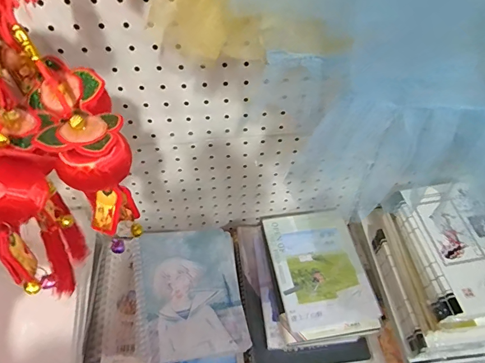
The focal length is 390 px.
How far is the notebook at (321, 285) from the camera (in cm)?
62.0
